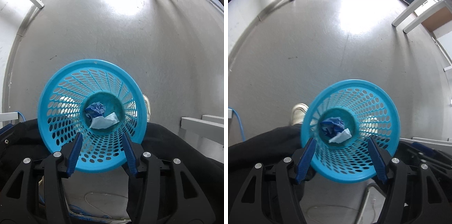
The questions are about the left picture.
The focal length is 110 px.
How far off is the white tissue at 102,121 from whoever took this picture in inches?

15.9 inches

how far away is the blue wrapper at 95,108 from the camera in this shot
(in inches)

16.1 inches

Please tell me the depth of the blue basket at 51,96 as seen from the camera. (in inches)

9.8 inches

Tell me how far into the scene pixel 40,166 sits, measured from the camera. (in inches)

2.4 inches

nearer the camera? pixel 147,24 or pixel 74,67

Pixel 74,67

